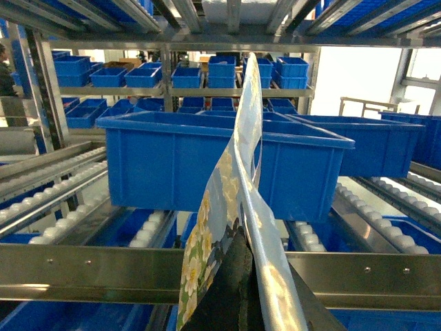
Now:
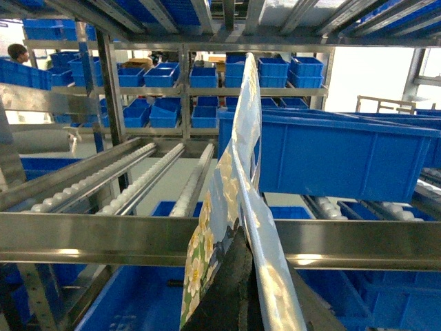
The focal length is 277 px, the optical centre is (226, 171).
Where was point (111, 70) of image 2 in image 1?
[45, 70]
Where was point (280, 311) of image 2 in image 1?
on the gripper
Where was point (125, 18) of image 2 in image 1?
[52, 16]
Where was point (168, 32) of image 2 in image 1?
[111, 30]
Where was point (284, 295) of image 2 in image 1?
on the gripper
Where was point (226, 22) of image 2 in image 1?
[167, 20]
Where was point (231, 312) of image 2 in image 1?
on the gripper
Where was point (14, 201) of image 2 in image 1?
out of view
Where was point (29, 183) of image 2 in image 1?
out of view
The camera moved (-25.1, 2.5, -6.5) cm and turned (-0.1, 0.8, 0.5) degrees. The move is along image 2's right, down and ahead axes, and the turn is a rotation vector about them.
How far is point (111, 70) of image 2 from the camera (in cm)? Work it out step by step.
In image 1: (45, 70)
Lens distortion: small
Without the rotation = (45, 70) rotated by (0.1, -0.8, -0.5) degrees = (38, 70)
Parallax in x = 38 - 111 = -73 px
Pixels from centre = 38 - 226 = -188 px
Depth = (focal length * move right - pixels from centre * move ahead) / parallax = (277 * (-25.1) - (-188) * (-6.5)) / (-73) = (-6952.7 - 1222) / (-73) = -8174.7 / (-73) = 112.0 cm
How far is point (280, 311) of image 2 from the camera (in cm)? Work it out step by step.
In image 1: it moves with the camera, so can't triangulate
Depth by eye ≈ 6.0 cm
